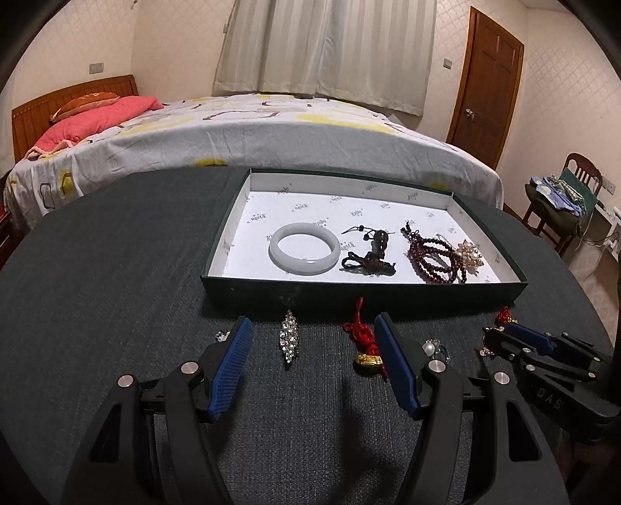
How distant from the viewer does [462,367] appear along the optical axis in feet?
0.493

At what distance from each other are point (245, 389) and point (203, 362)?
2.59 inches

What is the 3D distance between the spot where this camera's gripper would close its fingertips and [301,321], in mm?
45

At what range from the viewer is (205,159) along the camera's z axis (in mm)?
463

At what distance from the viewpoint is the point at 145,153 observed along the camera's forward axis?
437 mm

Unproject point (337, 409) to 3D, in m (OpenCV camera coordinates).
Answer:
(0.015, 0.092, 0.126)

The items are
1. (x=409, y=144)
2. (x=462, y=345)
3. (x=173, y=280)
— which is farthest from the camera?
(x=409, y=144)

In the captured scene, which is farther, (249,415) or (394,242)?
(394,242)

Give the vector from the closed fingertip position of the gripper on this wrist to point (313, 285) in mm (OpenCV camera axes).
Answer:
(0, -18, 25)

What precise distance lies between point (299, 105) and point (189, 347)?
109.6 cm

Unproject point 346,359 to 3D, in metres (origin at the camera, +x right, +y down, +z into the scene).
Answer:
(0.022, 0.069, 0.154)

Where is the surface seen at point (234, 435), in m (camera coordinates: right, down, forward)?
(-0.046, 0.101, 0.105)

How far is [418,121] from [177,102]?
2010 millimetres

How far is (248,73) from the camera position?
1.319m

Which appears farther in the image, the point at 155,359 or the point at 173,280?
the point at 173,280

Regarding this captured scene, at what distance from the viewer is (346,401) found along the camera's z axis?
130 millimetres

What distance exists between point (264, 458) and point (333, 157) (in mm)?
523

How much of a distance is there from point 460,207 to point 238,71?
1811 millimetres

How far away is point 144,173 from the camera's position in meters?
0.418

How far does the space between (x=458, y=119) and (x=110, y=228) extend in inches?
95.44

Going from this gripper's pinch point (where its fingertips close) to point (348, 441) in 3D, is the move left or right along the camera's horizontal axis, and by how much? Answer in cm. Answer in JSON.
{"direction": "right", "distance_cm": 2.1}

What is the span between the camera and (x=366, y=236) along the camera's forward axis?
0.259 metres

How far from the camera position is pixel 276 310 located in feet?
0.570

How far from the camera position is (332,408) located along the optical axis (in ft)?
0.413

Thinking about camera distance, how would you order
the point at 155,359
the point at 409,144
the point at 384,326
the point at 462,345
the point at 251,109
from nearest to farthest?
the point at 384,326
the point at 155,359
the point at 462,345
the point at 409,144
the point at 251,109

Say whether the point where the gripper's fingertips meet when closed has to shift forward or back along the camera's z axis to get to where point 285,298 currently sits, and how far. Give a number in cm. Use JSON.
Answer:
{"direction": "forward", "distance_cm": 3.3}

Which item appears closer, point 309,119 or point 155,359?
point 155,359
